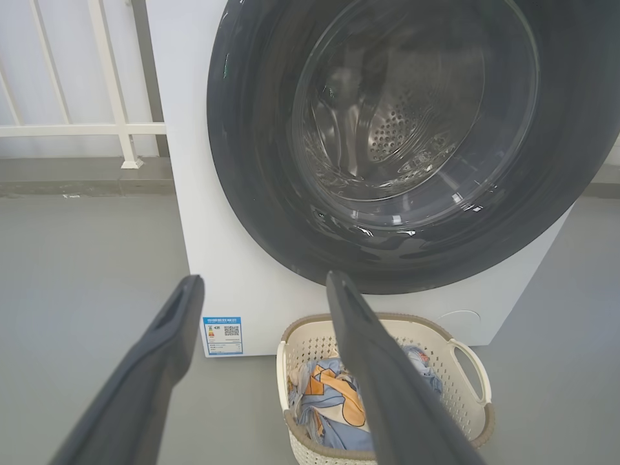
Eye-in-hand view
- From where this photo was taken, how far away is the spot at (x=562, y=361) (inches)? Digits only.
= 26.7
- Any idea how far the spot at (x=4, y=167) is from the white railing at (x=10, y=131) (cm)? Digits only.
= 16.2
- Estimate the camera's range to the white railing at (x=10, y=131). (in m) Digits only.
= 0.895
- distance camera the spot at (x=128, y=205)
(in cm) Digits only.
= 100.5
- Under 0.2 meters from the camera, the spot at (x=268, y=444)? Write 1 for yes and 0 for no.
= 0
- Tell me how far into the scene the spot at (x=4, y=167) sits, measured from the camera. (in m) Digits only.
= 0.972
